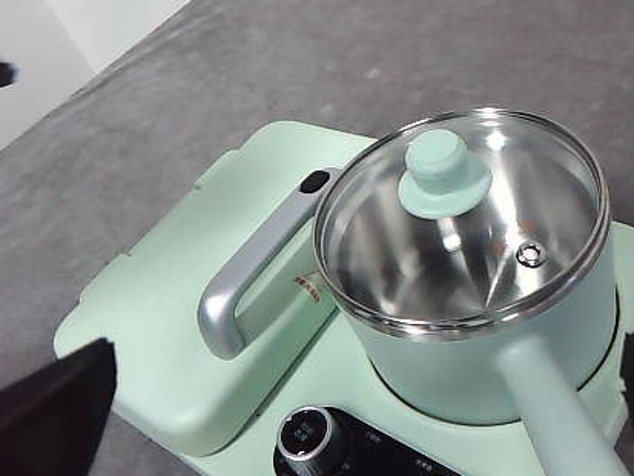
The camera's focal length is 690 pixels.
* **lateral gap to the lid at (467,221) (cm; use signs: + is right):** 4.9
* **fingertips → the metal handle at (224,290) (cm):** 29.5
* **fingertip plane to the lid at (467,221) (cm):** 21.1
